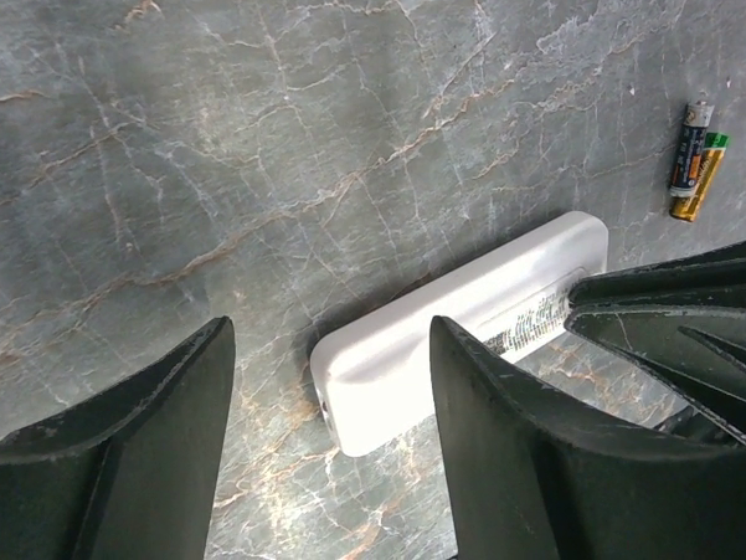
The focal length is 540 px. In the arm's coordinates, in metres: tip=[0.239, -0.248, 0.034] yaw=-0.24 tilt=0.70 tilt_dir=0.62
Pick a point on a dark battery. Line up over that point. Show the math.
Dark battery: at (699, 109)
Where the gripper would land: (292, 298)
Gap right in the picture ≈ 0.193 m
Gap up in the picture ≈ 0.050 m
Picture right, in the arm's axes = (cos(yaw), sin(yaw)) = (cos(-0.24), sin(-0.24)) = (0.971, -0.238)
Picture up, in the arm's axes = (-sin(yaw), cos(yaw)) = (0.238, 0.971)
Move = gap right * picture right + gap up * picture up = 0.193 * (0.971, -0.238) + 0.050 * (0.238, 0.971) = (0.199, 0.003) m
Goal = tip + move = (0.239, -0.248) + (0.199, 0.003) = (0.438, -0.245) m
Distance to move = sqrt(0.199^2 + 0.003^2) = 0.199 m
Lined up already (within 0.02 m)? 0.199 >= 0.02, so no
